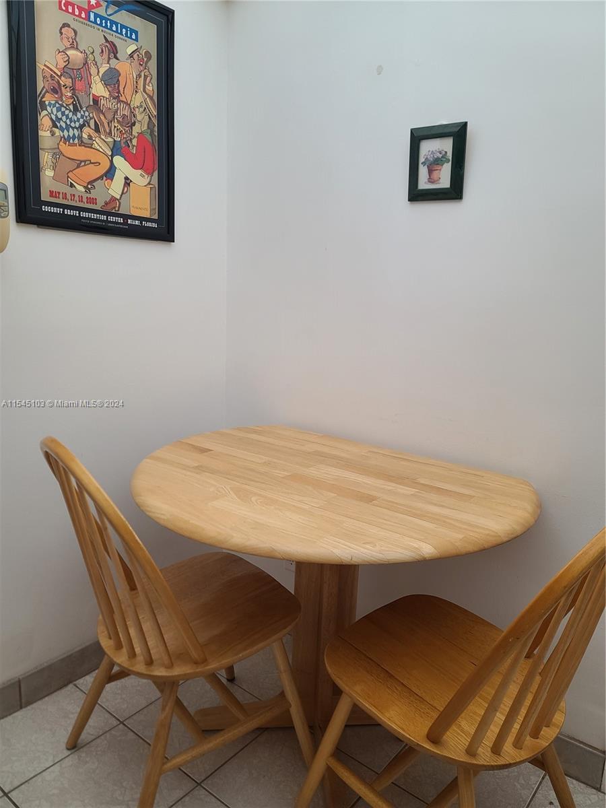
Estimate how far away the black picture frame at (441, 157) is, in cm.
147.6
